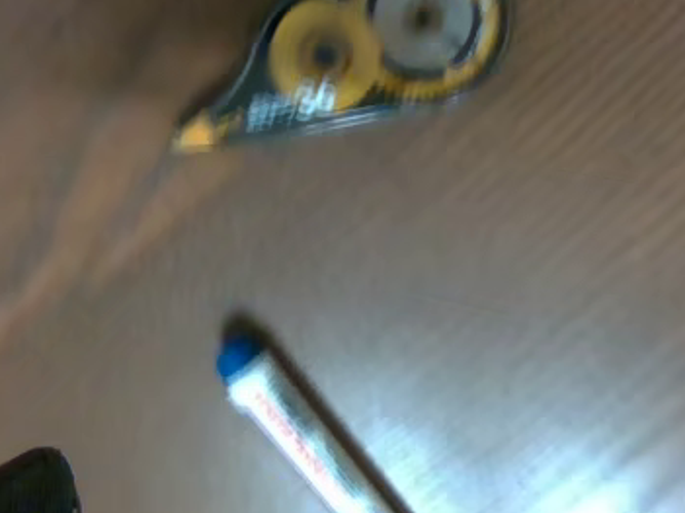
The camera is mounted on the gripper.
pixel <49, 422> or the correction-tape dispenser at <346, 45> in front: correction-tape dispenser at <346, 45>
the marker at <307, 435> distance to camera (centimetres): 18.7
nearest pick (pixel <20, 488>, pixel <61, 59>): pixel <20, 488>
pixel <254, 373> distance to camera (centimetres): 18.5
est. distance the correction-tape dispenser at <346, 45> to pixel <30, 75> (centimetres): 9.2
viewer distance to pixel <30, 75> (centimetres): 18.7
